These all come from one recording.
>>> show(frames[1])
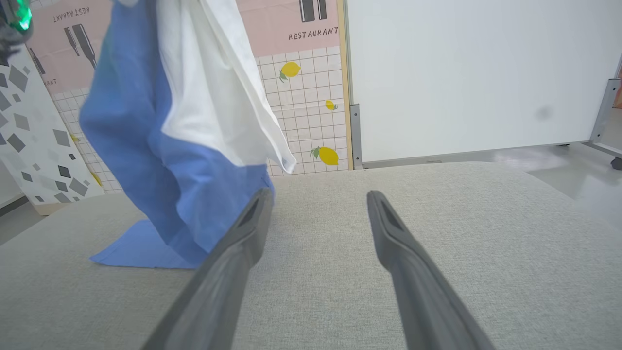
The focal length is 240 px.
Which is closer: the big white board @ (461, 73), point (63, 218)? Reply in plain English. Point (63, 218) is nearer.
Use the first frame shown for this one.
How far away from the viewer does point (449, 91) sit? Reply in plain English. Its depth is about 102.9 centimeters.
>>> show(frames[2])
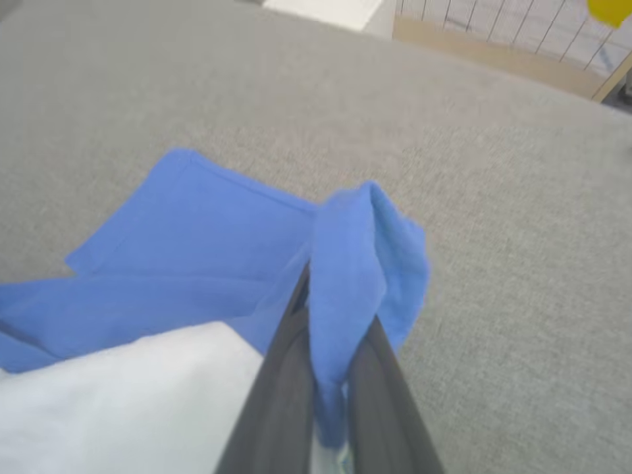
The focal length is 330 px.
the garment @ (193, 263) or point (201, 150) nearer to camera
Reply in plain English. I'd say the garment @ (193, 263).
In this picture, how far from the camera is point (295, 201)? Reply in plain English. 20.2 centimeters.
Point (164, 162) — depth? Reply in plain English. Point (164, 162) sits about 22.2 centimeters away.
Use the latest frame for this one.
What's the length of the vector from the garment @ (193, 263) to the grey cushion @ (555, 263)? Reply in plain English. That's roughly 20.5 centimeters.
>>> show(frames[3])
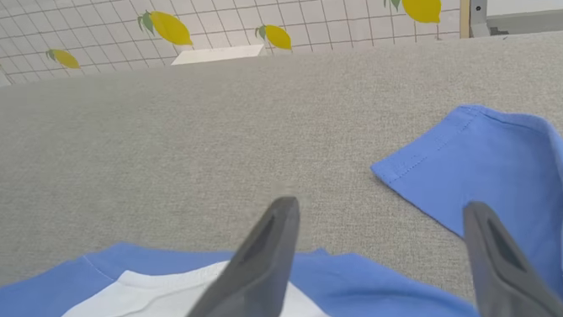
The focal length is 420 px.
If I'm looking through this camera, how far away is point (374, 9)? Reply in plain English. The camera is 88.2 centimeters from point (374, 9).
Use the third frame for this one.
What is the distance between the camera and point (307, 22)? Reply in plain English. Roughly 94.7 centimeters from the viewpoint.
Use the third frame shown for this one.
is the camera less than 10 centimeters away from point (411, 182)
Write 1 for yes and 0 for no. 0
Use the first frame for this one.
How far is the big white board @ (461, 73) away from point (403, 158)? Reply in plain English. Just about 43.2 centimeters.
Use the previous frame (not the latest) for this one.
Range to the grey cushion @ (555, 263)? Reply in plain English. Somewhere near 17.9 centimeters.
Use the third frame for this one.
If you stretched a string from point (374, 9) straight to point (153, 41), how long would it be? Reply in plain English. The distance is about 54.4 centimeters.
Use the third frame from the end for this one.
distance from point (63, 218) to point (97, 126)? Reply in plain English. Roughly 50.0 centimeters.
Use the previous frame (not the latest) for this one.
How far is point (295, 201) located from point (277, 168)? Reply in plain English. Estimated: 3.0 centimeters.
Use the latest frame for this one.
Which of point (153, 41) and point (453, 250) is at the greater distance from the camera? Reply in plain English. Point (153, 41) is further.
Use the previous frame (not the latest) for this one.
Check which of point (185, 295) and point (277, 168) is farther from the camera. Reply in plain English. The farther one is point (277, 168).
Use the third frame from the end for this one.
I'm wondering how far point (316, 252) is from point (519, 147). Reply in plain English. My estimate is 130.8 centimeters.
